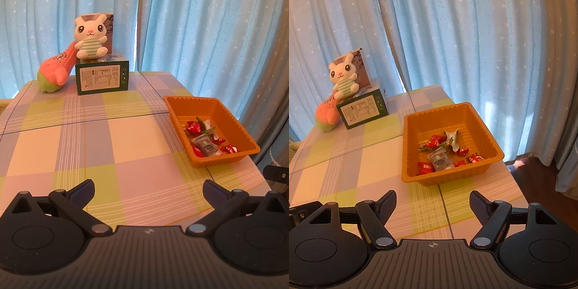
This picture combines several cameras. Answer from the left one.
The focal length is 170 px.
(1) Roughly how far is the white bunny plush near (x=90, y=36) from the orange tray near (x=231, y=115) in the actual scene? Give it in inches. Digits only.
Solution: 22
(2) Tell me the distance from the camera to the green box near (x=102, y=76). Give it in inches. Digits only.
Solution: 23
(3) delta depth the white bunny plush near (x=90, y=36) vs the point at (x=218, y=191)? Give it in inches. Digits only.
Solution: 15
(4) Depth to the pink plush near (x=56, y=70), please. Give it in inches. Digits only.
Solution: 22
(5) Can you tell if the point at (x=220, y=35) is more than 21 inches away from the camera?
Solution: yes
